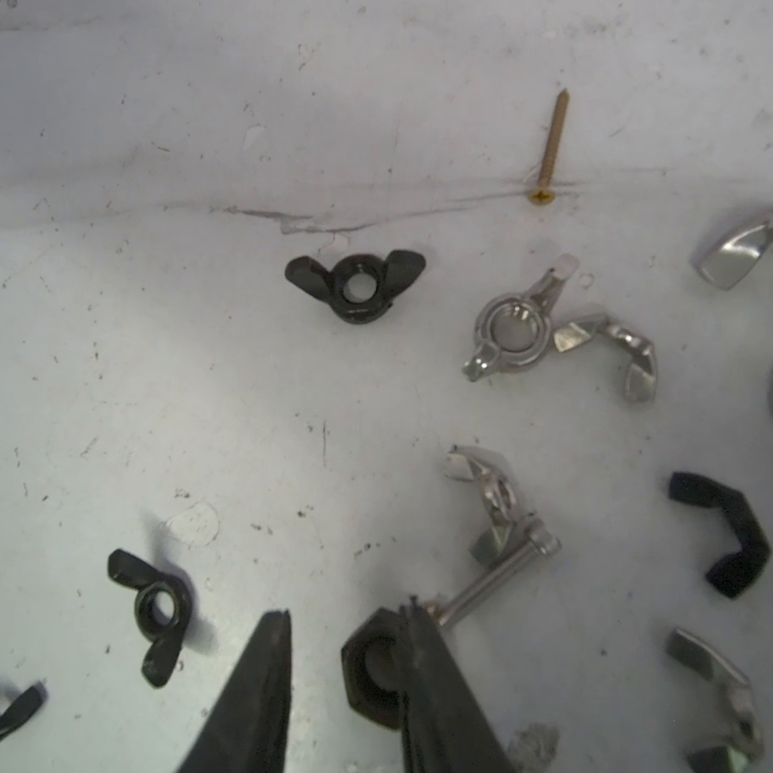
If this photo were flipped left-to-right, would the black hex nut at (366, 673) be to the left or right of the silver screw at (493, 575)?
Right
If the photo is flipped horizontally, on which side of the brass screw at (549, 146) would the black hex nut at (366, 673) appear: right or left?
Right
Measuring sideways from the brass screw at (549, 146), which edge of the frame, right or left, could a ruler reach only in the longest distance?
Left
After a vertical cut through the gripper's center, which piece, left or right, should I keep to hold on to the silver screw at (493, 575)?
Right
